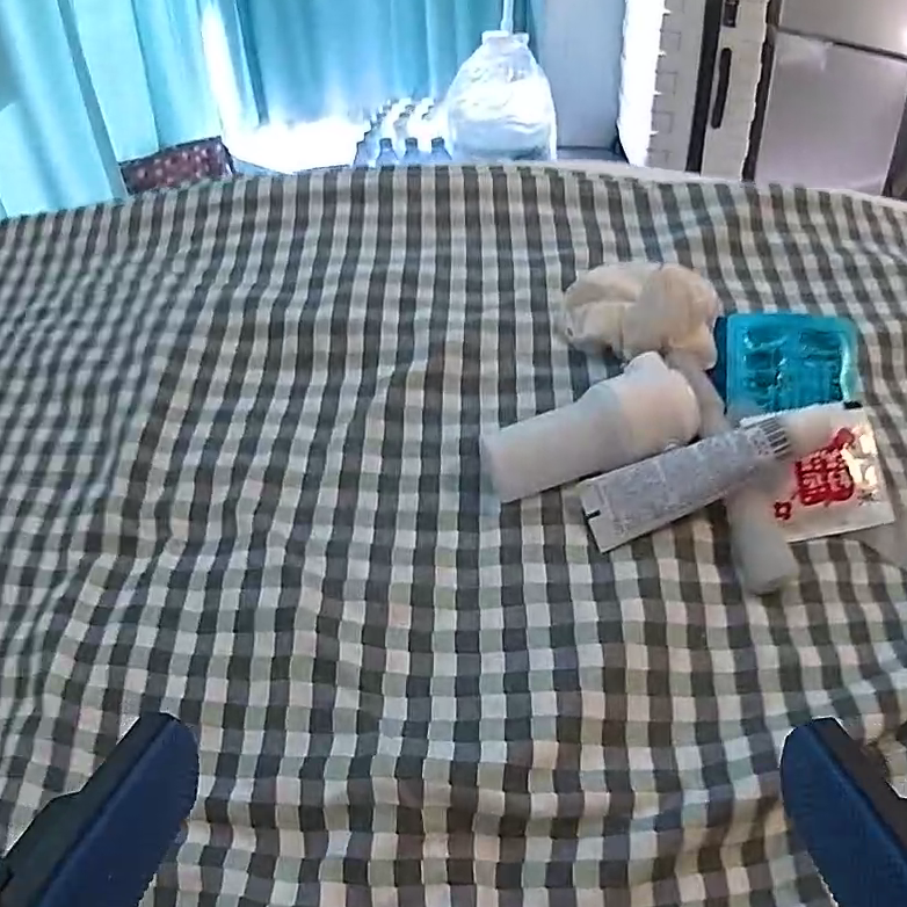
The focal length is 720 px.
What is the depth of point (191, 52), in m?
1.51
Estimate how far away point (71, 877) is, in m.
0.06
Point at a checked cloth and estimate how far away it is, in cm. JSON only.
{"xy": [307, 537], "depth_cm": 31.0}
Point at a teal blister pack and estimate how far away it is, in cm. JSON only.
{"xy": [789, 357], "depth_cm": 32.9}
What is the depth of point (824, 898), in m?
0.21
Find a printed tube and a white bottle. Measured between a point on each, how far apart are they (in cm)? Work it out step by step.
Printed tube: at (684, 479), depth ≈ 29.6 cm
White bottle: at (597, 435), depth ≈ 31.0 cm
Gap in the image plane ≈ 4.1 cm
Depth gap = 31.0 - 29.6 = 1.4 cm
Distance = sqrt(gap in the image plane^2 + depth gap^2) = sqrt(4.1^2 + 1.4^2) = 4.3 cm
